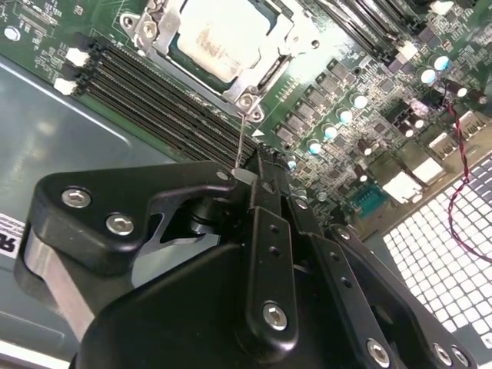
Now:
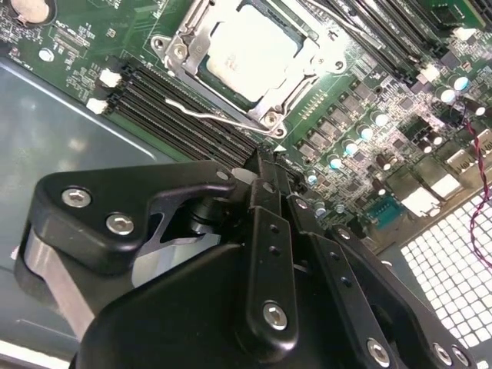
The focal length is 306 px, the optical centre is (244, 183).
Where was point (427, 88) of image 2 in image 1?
[407, 68]
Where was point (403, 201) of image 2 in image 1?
[384, 188]
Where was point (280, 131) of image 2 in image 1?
[258, 115]
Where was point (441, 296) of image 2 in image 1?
[421, 283]
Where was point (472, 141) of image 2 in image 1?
[454, 124]
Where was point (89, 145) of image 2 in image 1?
[59, 128]
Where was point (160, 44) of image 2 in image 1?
[129, 22]
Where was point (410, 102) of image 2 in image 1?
[390, 84]
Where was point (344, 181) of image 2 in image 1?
[325, 167]
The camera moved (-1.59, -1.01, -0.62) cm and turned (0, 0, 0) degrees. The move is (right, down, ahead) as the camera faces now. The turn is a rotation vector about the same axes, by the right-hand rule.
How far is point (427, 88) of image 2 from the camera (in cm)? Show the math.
Same point in image 1: (407, 68)
Lens distortion: small
Corrected for the turn = (407, 68) rotated by (0, 0, 0) degrees = (407, 68)
Shift in x = 407 - 427 = -20 px
Pixels from centre = 407 - 244 = 163 px
Depth = (focal length · move right - pixels from centre · move ahead) / shift = (306 · (-1.59) - 163 · (-0.62)) / (-20) = (-486.54 - (-101.06)) / (-20) = -385.48 / (-20) = 19.3 cm
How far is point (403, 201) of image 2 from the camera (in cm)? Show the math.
Same point in image 1: (384, 188)
Lens distortion: small
Corrected for the turn = (384, 188) rotated by (0, 0, 0) degrees = (384, 188)
Shift in x = 384 - 403 = -19 px
Pixels from centre = 384 - 244 = 140 px
Depth = (focal length · move right - pixels from centre · move ahead) / shift = (306 · (-1.59) - 140 · (-0.62)) / (-19) = (-486.54 - (-86.8)) / (-19) = -399.74 / (-19) = 21.0 cm
